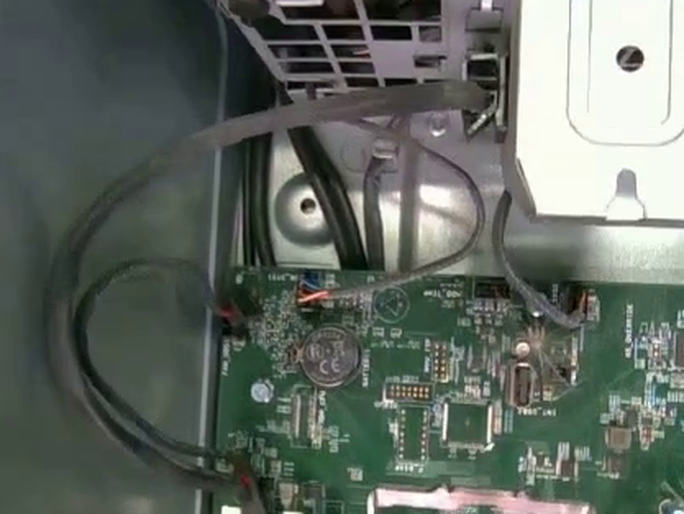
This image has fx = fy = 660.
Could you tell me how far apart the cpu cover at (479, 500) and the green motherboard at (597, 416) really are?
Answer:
~4.9 cm
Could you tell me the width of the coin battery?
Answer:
~2.2 cm
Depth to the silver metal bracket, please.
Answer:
~14.4 cm
